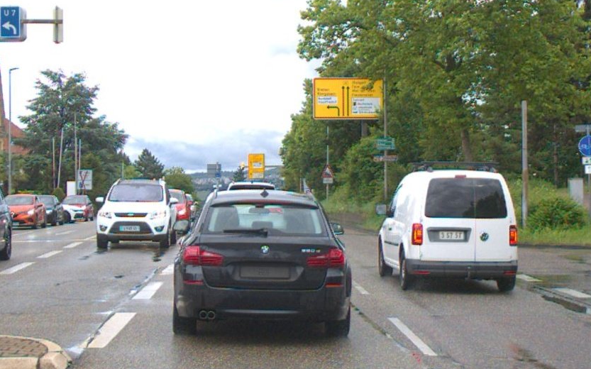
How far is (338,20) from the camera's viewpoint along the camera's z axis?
44060mm

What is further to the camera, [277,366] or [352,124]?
[352,124]

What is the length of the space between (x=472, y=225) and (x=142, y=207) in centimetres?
1327

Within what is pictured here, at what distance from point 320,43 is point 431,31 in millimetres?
4840

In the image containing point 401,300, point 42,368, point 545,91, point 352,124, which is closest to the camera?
point 42,368

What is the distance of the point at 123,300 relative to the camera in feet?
49.7

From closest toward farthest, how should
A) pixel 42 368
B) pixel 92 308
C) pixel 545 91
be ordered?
pixel 42 368 < pixel 92 308 < pixel 545 91

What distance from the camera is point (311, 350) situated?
1084cm

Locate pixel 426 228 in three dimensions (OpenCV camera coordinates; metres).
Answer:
(1.92, 0.63, 16.96)

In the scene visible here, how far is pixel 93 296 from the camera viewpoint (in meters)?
15.8

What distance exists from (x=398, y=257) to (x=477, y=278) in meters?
1.69

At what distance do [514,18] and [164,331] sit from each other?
30.7m

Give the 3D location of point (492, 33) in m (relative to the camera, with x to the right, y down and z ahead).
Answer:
(7.02, -5.11, 40.86)

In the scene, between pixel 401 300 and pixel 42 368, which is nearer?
pixel 42 368

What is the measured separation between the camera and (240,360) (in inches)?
403

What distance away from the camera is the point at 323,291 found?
1094 centimetres

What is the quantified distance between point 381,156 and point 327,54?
490 centimetres

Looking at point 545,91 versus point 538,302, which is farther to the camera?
point 545,91

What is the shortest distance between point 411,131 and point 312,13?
8.66 m

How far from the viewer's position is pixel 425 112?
176 ft

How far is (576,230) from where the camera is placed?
34.2 metres

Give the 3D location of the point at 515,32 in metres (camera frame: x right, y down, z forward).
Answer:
(7.79, -5.11, 40.73)

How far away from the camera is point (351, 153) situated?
5421 centimetres
